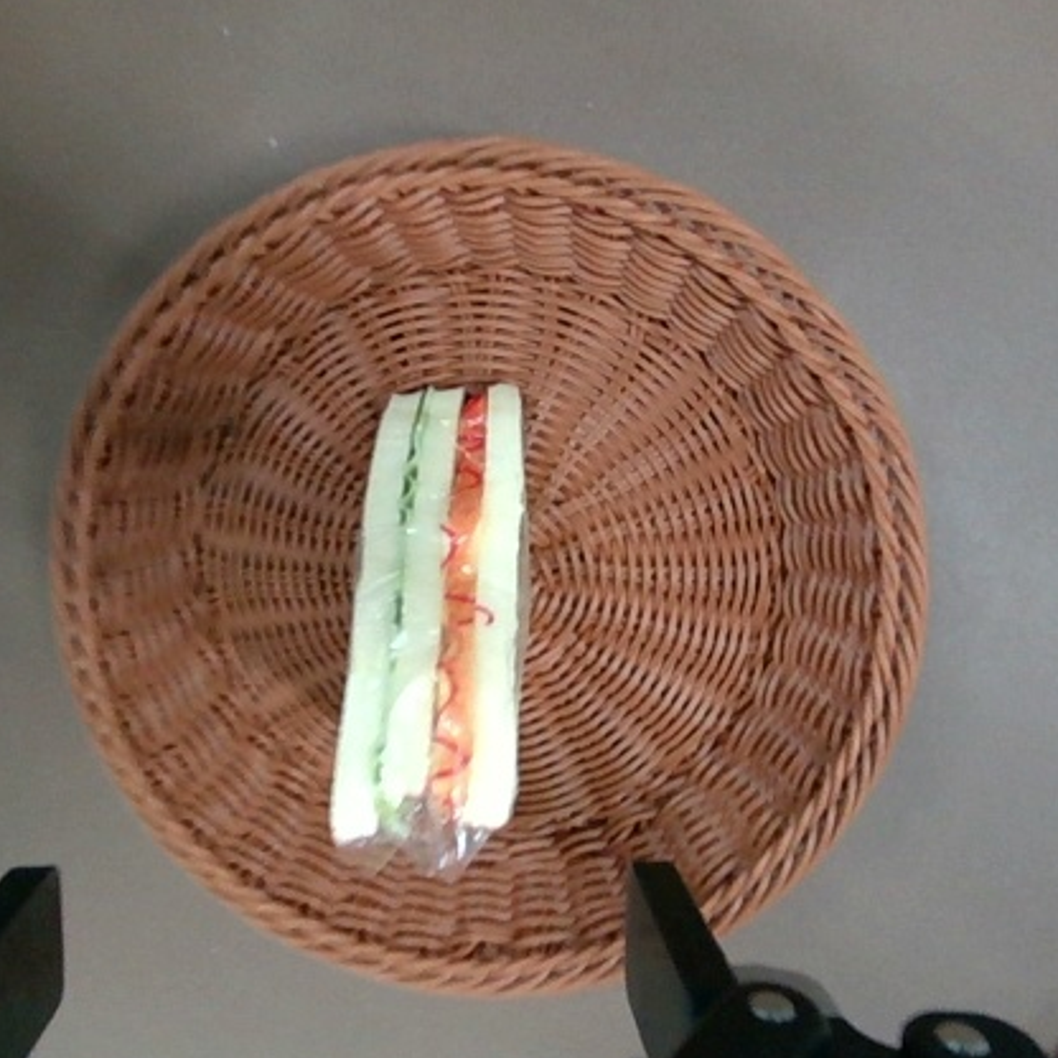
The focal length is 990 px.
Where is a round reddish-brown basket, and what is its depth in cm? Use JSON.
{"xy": [733, 507], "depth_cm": 35.7}
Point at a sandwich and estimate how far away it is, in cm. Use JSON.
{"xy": [436, 621], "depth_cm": 28.7}
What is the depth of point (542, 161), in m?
0.302
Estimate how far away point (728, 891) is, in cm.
33.7
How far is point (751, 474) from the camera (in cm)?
35.6
